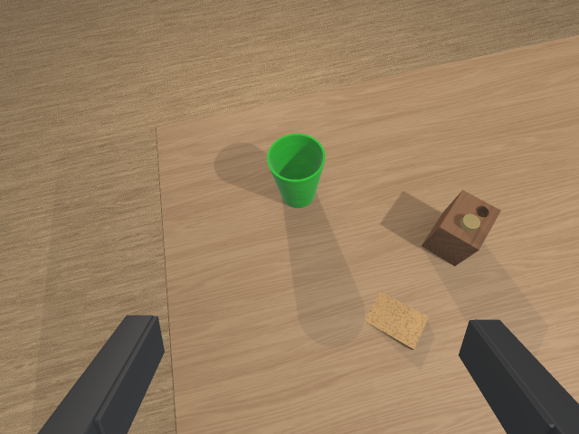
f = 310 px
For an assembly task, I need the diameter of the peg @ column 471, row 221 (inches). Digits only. 0.8
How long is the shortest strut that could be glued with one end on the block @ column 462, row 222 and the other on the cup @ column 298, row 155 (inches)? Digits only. 6.3
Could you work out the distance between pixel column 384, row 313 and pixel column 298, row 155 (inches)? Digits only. 9.6
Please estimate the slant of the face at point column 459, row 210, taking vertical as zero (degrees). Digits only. 90
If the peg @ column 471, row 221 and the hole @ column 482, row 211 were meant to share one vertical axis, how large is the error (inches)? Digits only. 1.0
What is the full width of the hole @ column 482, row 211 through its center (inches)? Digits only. 0.6
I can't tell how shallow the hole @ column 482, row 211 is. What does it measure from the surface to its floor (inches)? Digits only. 0.4
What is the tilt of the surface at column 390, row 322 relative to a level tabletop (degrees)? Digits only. 10
